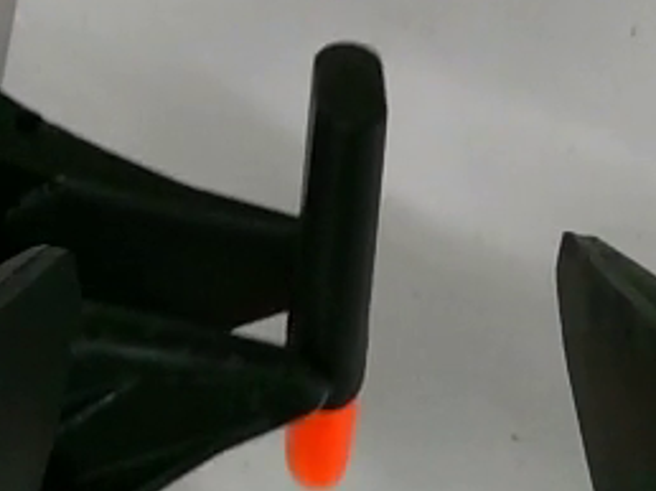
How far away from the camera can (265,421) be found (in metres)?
0.200

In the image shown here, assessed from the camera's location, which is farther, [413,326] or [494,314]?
[413,326]

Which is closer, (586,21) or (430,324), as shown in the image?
(586,21)

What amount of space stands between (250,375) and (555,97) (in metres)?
0.187

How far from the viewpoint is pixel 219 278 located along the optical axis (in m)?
0.213

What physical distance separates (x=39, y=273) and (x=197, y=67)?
379 millimetres

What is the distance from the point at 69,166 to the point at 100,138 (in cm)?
36.6

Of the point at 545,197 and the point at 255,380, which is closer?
the point at 255,380

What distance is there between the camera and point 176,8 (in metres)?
0.513

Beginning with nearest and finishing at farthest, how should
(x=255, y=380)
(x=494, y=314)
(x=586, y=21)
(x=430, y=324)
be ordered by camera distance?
(x=255, y=380)
(x=586, y=21)
(x=494, y=314)
(x=430, y=324)

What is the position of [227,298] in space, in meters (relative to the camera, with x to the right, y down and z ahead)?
(-0.021, 0.011, 0.213)

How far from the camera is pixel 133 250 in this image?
0.215 m

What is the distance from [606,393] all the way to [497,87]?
247 millimetres

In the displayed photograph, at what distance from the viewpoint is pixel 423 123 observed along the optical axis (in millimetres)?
387

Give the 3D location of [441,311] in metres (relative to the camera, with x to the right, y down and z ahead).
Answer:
(0.043, 0.024, 0.387)

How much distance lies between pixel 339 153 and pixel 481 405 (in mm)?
225

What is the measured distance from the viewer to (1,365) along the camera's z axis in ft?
0.395

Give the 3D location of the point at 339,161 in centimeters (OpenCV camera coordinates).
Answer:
(0.2, -1.4, 16.9)

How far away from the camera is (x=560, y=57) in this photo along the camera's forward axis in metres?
0.337

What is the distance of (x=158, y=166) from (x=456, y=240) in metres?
0.209

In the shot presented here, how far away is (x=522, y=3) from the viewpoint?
13.67 inches

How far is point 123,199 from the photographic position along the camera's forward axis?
8.55 inches

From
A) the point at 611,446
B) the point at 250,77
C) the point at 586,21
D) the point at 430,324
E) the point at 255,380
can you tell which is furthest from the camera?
the point at 250,77
